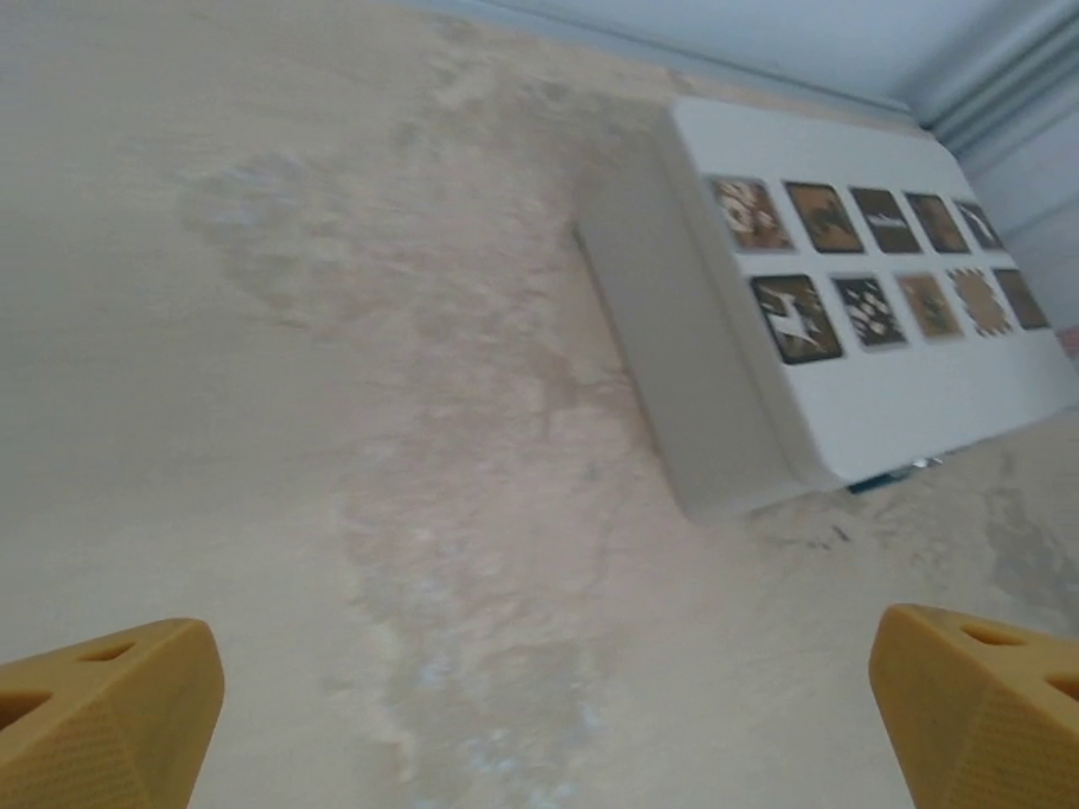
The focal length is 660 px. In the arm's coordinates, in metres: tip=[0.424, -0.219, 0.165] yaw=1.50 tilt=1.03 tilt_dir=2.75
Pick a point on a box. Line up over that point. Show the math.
Box: at (877, 388)
Spot straight below the gripper: (322, 698)
Offset right in the image ≈ 0.184 m
Offset up in the image ≈ 0.116 m
Image right, in the arm's axes = (cos(yaw), sin(yaw)) = (cos(1.50), sin(1.50)) = (0.071, 0.997)
Image up, in the arm's axes = (-sin(yaw), cos(yaw)) = (-0.997, 0.071)
Move = offset right × image right + offset up × image up = 0.184 × (0.071, 0.997) + 0.116 × (-0.997, 0.071) = (-0.103, 0.192) m
Goal = tip + move = (0.424, -0.219) + (-0.103, 0.192) = (0.321, -0.027) m
Length of the move = √((-0.103)² + 0.192²) = 0.218 m
Lined up already (within 0.02 m)? 0.218 ≥ 0.02, so no
